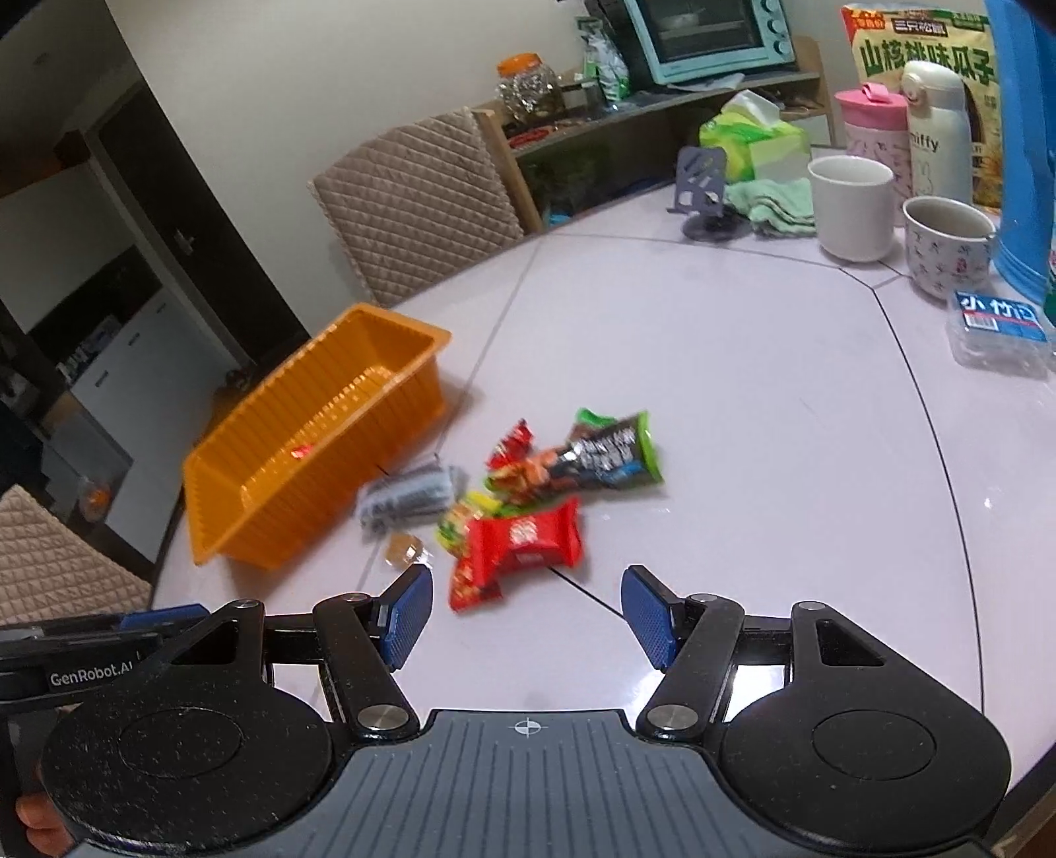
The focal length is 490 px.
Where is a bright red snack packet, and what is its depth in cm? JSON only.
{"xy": [533, 540], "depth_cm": 26.6}
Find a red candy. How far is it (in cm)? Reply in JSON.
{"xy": [500, 457], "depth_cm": 34.3}
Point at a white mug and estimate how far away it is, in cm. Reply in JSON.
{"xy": [852, 189], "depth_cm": 30.1}
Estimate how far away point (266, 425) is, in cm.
48.7
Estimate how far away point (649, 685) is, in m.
0.218
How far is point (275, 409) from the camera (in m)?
0.488
